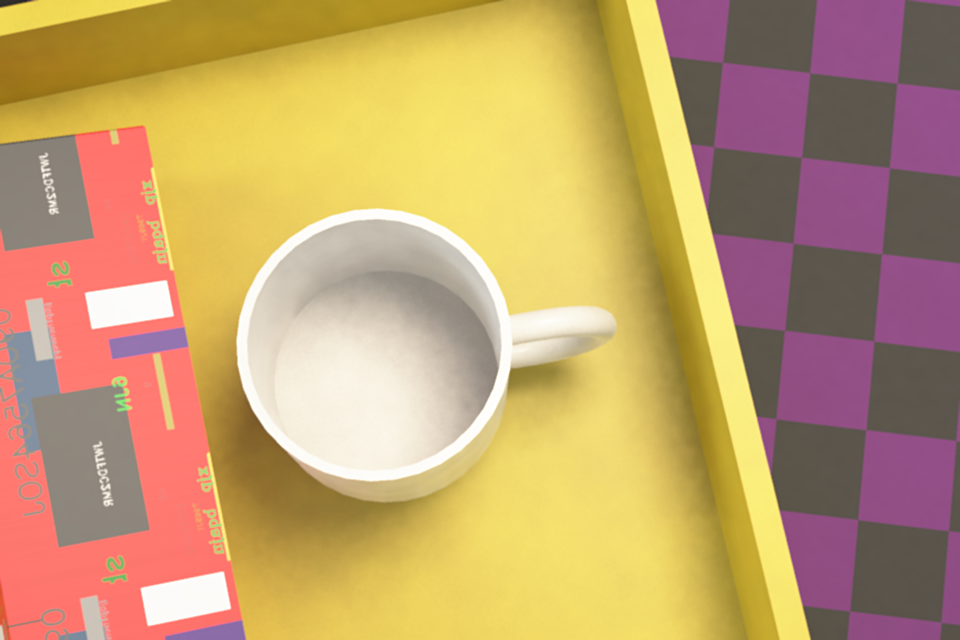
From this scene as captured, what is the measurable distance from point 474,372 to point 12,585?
182 millimetres

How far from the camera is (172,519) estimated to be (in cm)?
62.5

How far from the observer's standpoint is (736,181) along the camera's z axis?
0.720 m

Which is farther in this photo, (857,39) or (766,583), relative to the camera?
(857,39)

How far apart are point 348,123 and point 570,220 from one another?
0.291ft

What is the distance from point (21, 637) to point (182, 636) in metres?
0.049

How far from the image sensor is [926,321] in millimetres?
711

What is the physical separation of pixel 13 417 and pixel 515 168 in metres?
0.206

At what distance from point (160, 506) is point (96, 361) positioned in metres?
0.051

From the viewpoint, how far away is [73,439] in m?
0.622

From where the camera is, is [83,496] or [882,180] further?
[882,180]

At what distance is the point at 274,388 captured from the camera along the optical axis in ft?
2.287

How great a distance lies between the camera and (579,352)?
67.4 centimetres

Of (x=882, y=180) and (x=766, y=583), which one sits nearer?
(x=766, y=583)

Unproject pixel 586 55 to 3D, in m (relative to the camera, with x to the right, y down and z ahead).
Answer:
(0.039, -0.097, 0.724)

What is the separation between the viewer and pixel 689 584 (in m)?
0.693

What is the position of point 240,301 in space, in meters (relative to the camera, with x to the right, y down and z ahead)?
(-0.086, -0.007, 0.709)

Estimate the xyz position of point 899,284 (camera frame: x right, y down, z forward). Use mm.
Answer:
(152, -13, 714)

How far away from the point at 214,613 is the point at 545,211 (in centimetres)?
19.4

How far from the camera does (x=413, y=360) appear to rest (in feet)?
2.302

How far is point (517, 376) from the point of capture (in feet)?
2.312
